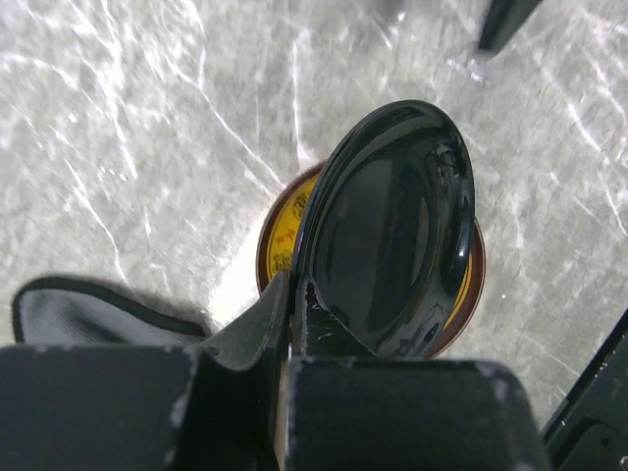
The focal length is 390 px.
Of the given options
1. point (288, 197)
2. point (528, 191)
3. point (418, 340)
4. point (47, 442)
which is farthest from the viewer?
point (528, 191)

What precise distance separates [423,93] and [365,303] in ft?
0.586

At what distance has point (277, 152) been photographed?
287 millimetres

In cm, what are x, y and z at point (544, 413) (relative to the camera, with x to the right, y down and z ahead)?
(17.5, 13.3, 28.8)

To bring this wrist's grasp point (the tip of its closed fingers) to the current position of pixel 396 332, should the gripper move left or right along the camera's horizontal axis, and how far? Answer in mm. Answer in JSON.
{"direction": "right", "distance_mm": 48}

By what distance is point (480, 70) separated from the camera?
0.905ft

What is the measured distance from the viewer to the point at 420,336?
20.9 cm

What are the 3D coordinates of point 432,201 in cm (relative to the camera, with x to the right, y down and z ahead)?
(5.9, -1.8, 19.0)

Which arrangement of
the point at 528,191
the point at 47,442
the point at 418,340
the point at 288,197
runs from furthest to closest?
1. the point at 528,191
2. the point at 288,197
3. the point at 418,340
4. the point at 47,442

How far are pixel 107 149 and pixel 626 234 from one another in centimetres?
39.3

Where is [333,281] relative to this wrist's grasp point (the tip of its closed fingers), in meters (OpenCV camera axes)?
(0.014, 0.000, 0.012)

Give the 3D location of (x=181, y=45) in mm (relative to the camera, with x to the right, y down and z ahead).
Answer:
(-99, -144, 286)

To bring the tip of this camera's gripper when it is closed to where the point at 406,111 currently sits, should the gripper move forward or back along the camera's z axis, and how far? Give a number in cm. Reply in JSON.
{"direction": "forward", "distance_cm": 2.2}

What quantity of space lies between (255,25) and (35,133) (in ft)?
0.623

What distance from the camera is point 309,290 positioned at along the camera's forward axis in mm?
122

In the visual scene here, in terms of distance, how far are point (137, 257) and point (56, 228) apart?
0.228ft

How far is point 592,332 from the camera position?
11.12 inches

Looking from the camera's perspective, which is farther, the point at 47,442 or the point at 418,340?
the point at 418,340

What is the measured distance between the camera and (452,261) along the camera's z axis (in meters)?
0.213

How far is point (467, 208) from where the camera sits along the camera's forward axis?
21.1 centimetres

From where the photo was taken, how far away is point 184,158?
0.290 m

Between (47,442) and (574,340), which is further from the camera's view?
(574,340)

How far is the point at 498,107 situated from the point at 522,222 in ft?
0.280

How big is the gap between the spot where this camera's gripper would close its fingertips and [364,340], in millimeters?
52

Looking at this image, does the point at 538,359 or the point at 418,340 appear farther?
the point at 538,359

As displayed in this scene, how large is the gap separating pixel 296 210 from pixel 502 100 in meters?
0.170

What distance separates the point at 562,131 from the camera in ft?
0.903
